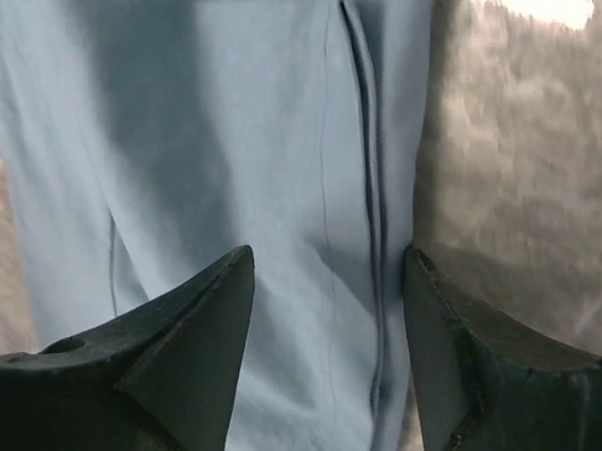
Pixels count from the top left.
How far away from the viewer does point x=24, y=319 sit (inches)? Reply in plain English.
It's roughly 15.3 inches from the lens.
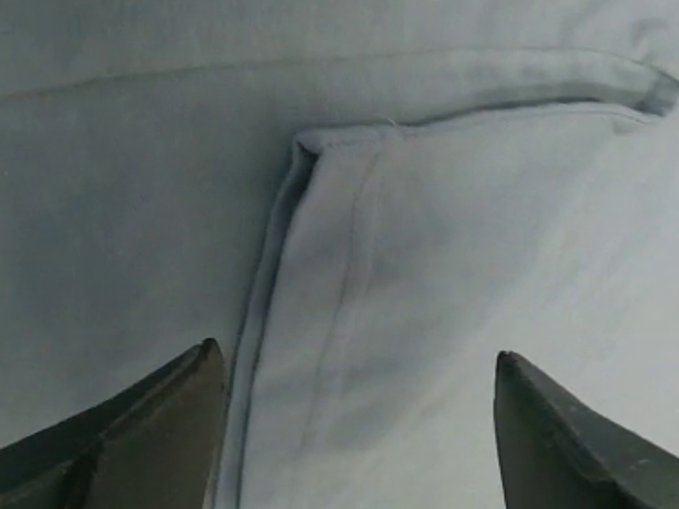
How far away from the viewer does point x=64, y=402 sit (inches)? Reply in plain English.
It's roughly 6.4 inches from the lens.
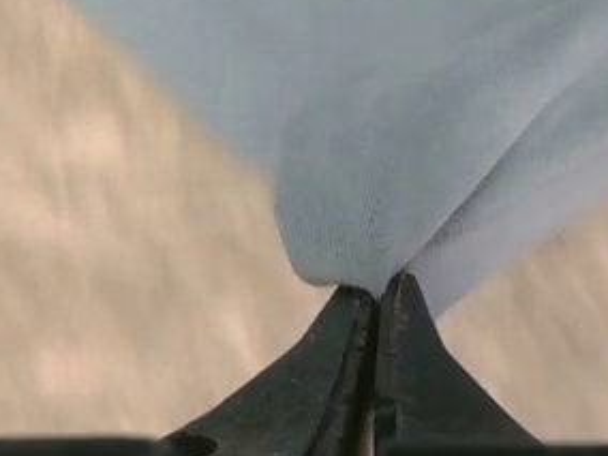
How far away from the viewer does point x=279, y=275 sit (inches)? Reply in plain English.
It's roughly 10.1 inches from the lens.
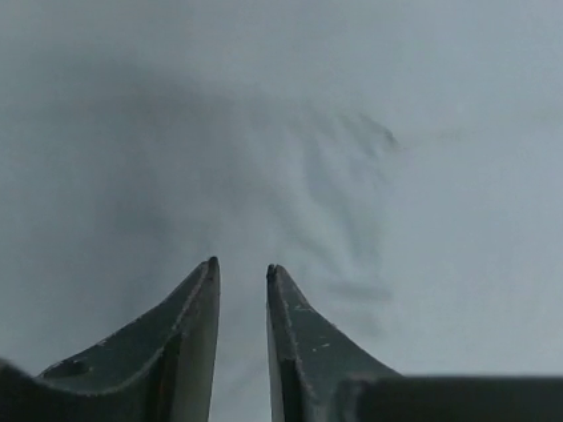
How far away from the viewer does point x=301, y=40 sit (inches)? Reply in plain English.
It's roughly 9.1 inches from the lens.
